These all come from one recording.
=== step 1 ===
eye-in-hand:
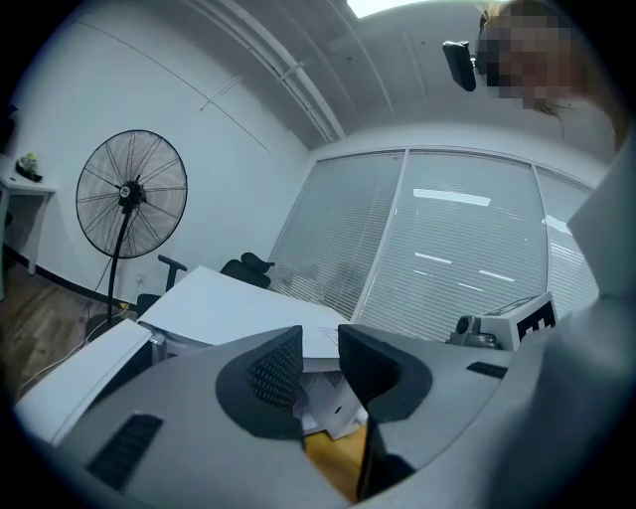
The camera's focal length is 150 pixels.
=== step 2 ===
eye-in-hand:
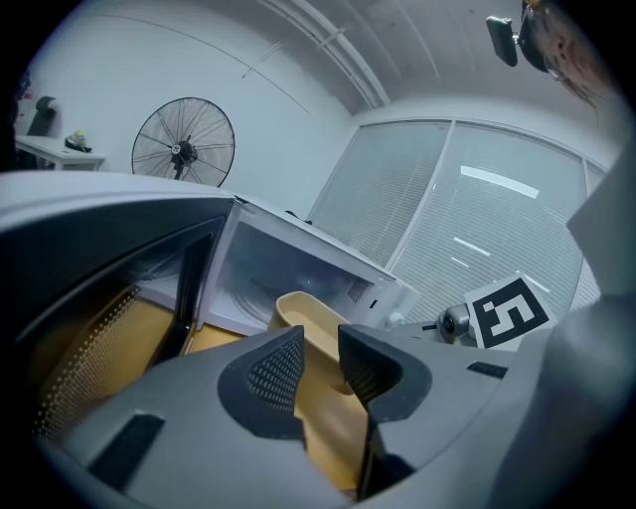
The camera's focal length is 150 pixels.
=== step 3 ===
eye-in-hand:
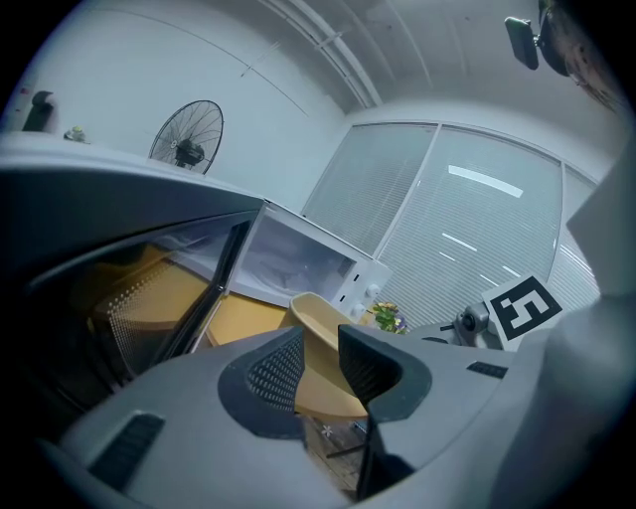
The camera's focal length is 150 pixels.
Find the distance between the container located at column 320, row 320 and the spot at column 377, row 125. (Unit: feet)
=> 6.6
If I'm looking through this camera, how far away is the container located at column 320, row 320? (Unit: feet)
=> 0.8
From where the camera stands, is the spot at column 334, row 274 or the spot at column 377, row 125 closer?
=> spot at column 334, row 274
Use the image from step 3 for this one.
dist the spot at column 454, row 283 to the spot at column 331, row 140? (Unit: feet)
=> 6.5
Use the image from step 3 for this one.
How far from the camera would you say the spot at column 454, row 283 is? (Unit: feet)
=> 2.3
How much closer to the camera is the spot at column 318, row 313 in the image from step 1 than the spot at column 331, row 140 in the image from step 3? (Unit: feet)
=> 4.1
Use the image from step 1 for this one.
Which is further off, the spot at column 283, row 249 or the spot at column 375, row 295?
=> spot at column 283, row 249
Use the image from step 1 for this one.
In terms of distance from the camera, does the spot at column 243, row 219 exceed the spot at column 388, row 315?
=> yes
